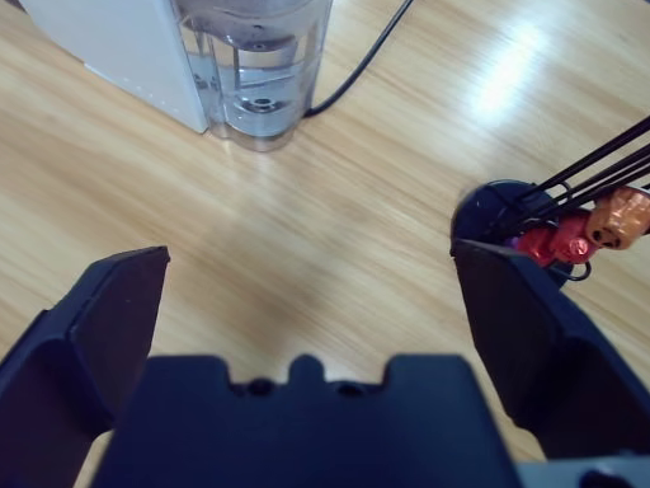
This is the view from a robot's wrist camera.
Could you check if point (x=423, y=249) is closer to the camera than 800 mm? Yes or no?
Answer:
Yes.
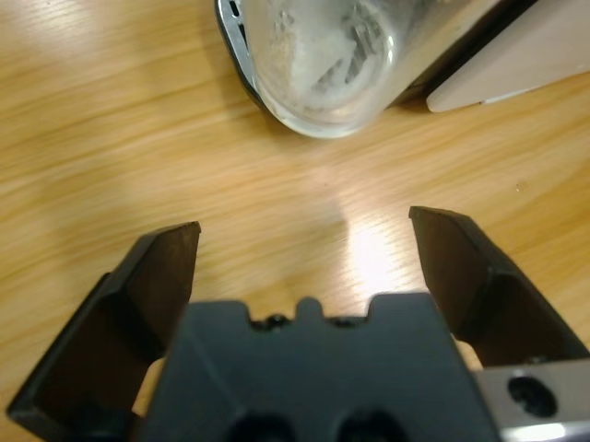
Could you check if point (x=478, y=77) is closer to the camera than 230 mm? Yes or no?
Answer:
Yes.
